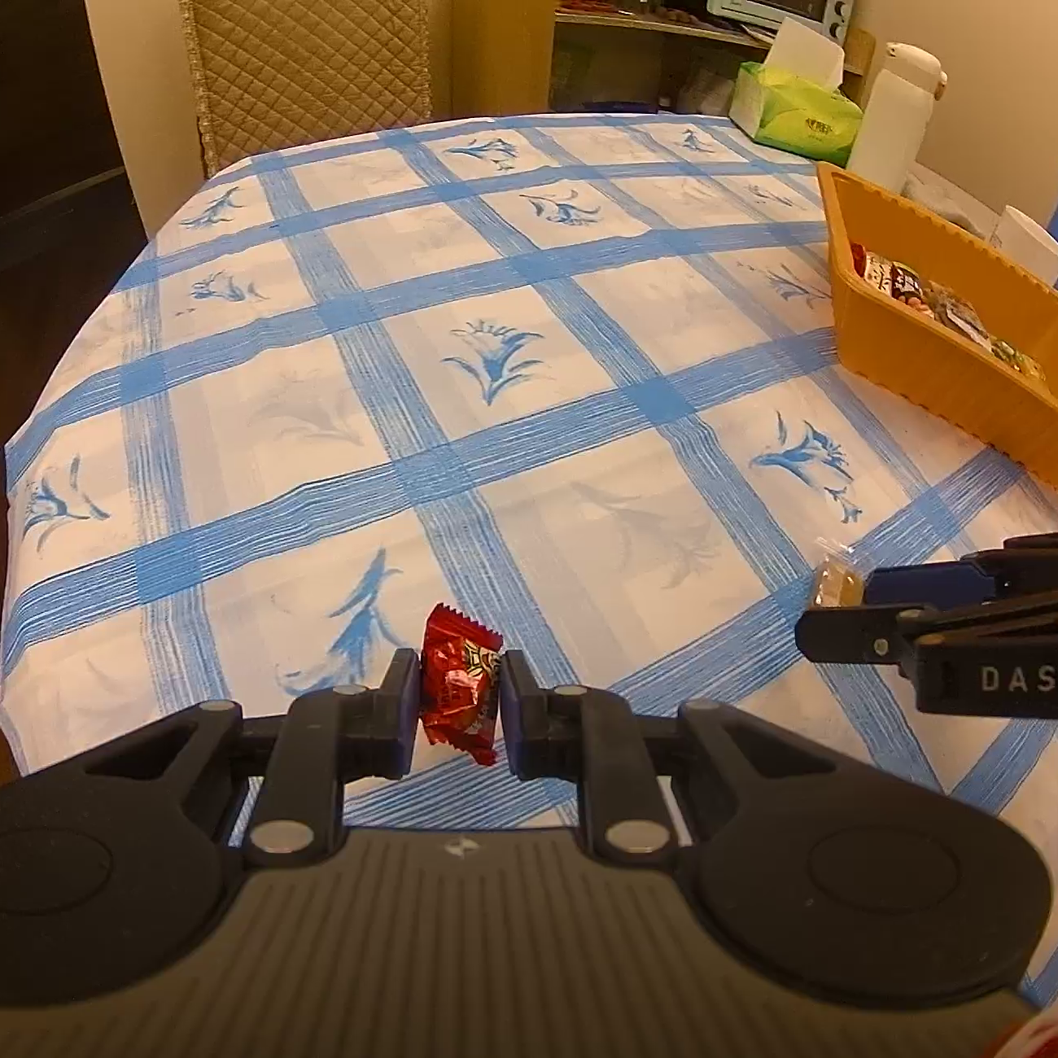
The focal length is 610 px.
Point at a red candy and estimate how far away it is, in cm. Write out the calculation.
Location: (460, 652)
Opposite edges: (456, 748), (463, 615)
Size in pixels = sqrt((463 - 456)^2 + (748 - 615)^2) = 133 px
True size: about 3.4 cm
Depth = focal length * true size / size in pixels = 610 * 3.4 / 133 = 15.6 cm
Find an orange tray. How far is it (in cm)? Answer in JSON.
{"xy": [921, 358], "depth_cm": 25.2}
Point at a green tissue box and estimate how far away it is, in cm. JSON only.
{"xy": [785, 111], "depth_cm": 47.2}
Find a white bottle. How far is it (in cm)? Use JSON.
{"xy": [889, 111], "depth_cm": 38.7}
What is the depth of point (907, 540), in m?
0.230
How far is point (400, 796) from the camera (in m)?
0.176
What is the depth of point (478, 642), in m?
0.154
